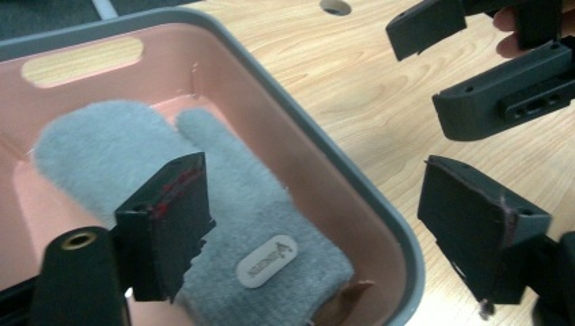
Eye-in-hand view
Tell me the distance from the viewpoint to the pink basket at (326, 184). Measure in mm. Close to 195 mm.
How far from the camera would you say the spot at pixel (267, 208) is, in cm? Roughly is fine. 18 cm or so.
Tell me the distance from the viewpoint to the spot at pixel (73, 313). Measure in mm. The spot at pixel (73, 313) sits about 42 mm away.
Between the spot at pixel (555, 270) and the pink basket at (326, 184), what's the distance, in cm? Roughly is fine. About 14 cm apart.
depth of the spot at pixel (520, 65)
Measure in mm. The spot at pixel (520, 65) sits about 96 mm away.
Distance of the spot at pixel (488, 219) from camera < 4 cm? no
